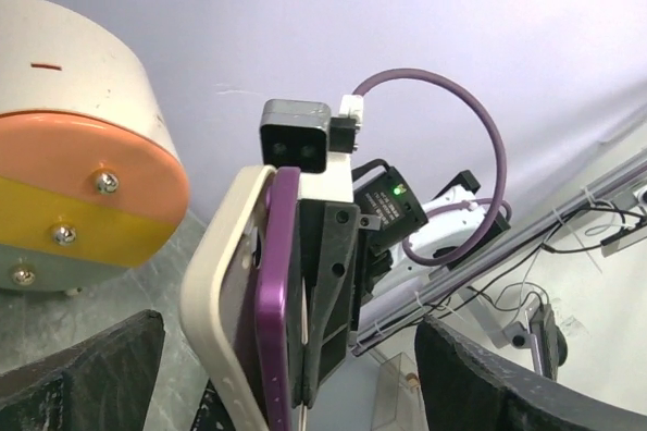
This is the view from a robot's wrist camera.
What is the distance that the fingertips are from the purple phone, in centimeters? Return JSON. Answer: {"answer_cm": 2.9}
